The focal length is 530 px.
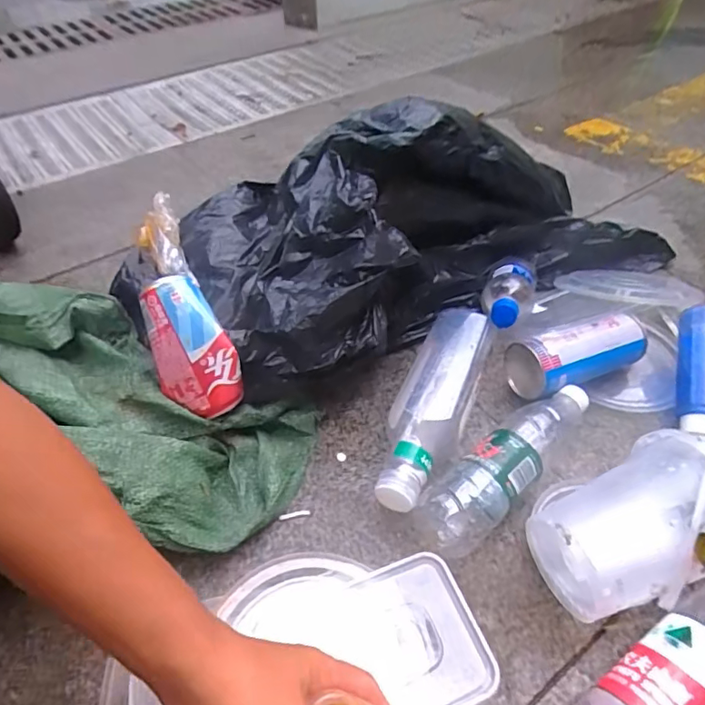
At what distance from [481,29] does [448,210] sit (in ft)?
4.04

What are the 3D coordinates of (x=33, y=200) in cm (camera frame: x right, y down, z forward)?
(-59.6, -28.4, 98.7)

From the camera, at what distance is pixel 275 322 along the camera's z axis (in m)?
0.53

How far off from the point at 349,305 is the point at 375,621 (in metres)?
0.28

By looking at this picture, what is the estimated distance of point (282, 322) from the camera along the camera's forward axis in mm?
523

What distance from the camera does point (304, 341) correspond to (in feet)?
1.72

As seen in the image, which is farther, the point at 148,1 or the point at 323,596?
the point at 148,1

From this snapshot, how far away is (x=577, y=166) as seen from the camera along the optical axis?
1000 mm

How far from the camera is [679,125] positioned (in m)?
1.10

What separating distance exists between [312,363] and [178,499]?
0.578 feet

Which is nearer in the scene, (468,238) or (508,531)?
(508,531)

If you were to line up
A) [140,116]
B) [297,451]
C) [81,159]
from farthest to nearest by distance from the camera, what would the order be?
[140,116] > [81,159] > [297,451]

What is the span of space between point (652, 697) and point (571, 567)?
0.10m

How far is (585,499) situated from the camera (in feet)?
1.44

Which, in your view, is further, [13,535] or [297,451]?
[297,451]

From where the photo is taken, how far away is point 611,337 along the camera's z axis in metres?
0.59

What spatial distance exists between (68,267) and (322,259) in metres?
0.51

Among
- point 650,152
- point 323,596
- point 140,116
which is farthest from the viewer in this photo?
point 140,116

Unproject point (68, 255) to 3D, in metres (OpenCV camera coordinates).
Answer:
(-0.452, -0.154, 0.844)

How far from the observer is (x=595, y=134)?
1.08 m

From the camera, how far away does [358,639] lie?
409 mm

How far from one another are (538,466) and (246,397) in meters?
0.30

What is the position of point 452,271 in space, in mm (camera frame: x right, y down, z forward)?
(133, -108, 703)
